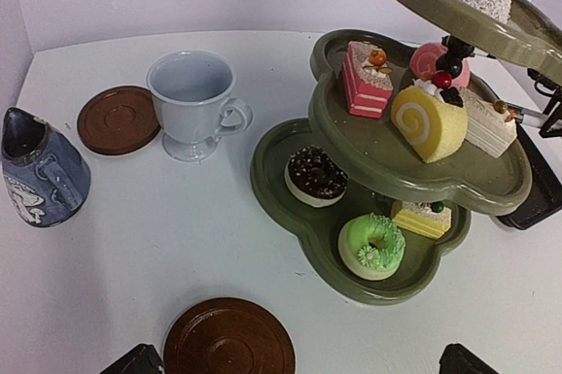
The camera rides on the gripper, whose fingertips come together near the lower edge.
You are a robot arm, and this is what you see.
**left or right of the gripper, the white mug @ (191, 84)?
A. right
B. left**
B.

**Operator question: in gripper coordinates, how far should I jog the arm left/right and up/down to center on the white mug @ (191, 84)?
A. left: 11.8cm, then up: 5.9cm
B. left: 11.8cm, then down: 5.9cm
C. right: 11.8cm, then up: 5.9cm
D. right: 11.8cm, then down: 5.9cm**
A.

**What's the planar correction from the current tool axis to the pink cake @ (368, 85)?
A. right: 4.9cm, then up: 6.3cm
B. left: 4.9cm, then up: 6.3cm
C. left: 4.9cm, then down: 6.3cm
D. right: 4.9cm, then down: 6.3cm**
A.

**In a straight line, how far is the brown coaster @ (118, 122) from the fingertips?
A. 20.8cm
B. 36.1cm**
B.

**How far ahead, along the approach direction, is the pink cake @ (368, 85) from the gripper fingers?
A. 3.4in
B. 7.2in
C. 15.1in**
B.

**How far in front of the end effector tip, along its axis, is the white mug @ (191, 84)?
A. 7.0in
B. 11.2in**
B.

